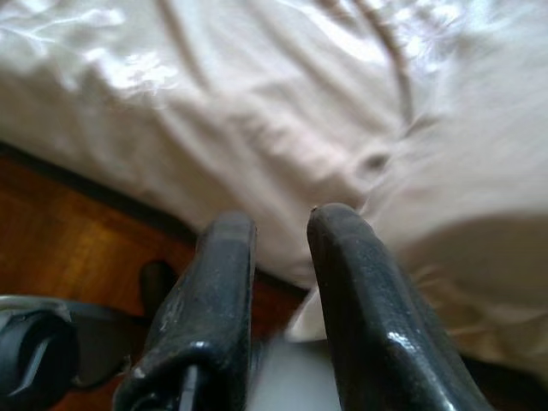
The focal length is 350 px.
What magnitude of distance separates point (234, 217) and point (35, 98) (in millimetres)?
338

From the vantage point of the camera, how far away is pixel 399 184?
0.765ft

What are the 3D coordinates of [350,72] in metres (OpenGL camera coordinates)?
(0.063, 0.103, -0.274)

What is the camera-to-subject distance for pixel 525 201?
6.63 inches

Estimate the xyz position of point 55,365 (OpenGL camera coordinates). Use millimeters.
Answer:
(-213, -160, -341)

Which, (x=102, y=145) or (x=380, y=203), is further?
(x=102, y=145)

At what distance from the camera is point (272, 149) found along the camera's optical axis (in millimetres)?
279

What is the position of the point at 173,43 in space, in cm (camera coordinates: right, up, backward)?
(-8.0, 13.0, -28.2)

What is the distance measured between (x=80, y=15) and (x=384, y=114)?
26.0cm

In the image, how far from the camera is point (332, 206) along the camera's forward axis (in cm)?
9.3

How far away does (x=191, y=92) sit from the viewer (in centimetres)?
28.3

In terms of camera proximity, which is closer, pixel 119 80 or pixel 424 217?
pixel 424 217

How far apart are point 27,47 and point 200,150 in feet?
0.566

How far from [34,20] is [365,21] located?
27.3cm

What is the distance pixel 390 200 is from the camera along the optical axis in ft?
0.764

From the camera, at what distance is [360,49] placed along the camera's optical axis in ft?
0.909

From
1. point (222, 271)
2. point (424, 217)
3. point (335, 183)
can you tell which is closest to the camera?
point (222, 271)

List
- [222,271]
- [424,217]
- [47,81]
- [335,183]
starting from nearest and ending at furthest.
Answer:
[222,271] < [424,217] < [335,183] < [47,81]

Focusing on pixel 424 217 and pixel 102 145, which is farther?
pixel 102 145

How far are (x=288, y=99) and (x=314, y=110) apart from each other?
23 mm

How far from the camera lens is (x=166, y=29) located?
28.3cm

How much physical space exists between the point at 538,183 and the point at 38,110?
1.324 ft

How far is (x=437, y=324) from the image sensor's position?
6.2cm
